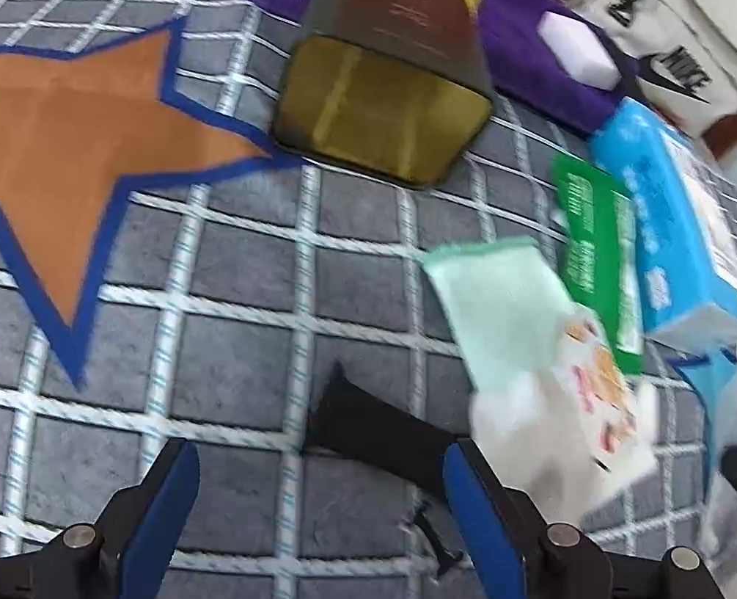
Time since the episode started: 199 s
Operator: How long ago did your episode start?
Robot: It started 199 s ago.
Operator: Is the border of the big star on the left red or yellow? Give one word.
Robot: Blue
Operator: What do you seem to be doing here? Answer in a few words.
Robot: Possibly picking up a small black object
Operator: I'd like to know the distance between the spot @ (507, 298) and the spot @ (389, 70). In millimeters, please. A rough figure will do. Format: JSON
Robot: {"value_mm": 99}
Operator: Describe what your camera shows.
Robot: Two blue-padded gripper fingers are over a grey surface with a white rope-like grid pattern and star shapes, where a black object, some packets, a blue box and a dark container with a yellowish face are scattered.
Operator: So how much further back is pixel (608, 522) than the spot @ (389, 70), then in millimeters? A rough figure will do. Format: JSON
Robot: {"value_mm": 26}
